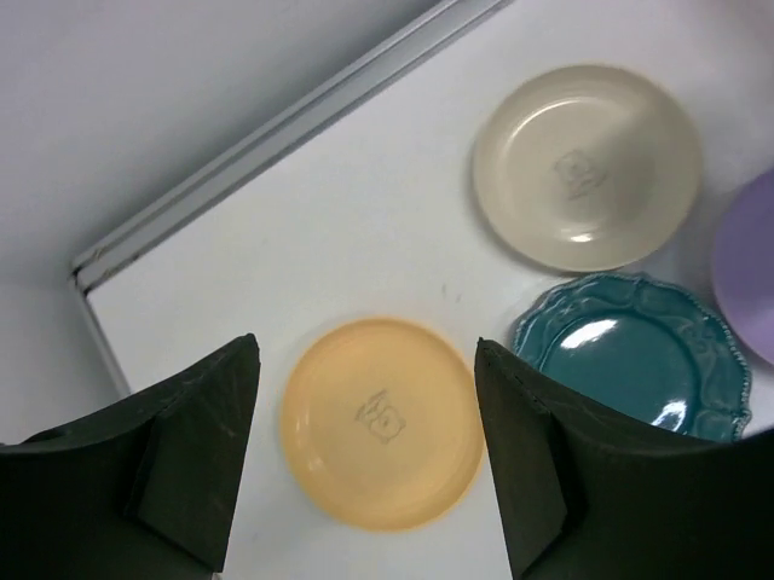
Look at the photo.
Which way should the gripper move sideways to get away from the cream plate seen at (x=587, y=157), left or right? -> left
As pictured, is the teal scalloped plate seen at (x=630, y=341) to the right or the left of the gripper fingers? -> right
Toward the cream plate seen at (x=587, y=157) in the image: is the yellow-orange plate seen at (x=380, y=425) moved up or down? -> up
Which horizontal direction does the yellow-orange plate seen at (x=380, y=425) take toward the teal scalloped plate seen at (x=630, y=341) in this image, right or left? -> right
